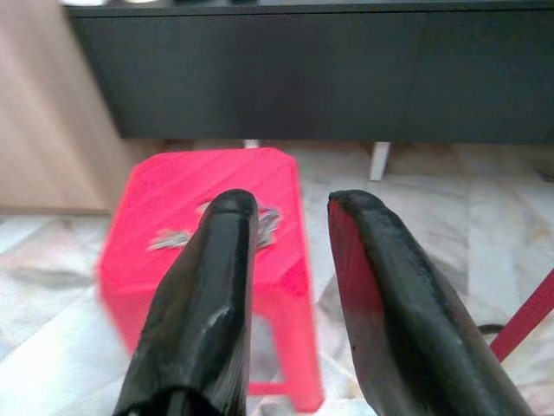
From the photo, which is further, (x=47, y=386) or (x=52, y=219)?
(x=52, y=219)

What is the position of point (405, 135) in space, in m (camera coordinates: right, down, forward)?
(0.342, -0.181, 0.913)

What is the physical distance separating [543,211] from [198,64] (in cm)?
106.1

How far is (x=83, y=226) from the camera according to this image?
103.2 centimetres

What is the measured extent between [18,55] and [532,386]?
94.8cm

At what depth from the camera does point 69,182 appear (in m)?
0.892

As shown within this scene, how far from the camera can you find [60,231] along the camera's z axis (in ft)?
3.339

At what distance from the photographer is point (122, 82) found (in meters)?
0.867

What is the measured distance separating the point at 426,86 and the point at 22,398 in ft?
3.661

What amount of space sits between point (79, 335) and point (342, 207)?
911 millimetres

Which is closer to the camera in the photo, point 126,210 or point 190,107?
point 126,210

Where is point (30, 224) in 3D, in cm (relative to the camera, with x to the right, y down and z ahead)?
(-73.9, 6.2, 104.2)

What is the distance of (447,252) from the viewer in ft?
3.047

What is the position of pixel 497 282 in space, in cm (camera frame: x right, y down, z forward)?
(55.5, 19.5, 86.3)

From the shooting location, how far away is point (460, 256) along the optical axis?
36.17 inches

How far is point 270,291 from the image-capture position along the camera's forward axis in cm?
40.5

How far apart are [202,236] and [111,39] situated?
0.911 metres

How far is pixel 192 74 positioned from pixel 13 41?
34.9 centimetres

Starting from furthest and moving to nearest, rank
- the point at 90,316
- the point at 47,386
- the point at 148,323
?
1. the point at 90,316
2. the point at 47,386
3. the point at 148,323

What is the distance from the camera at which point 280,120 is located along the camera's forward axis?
910 millimetres

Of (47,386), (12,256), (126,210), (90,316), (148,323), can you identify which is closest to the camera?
(148,323)

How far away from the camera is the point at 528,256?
2.992 feet

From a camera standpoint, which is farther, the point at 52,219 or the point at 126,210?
the point at 52,219
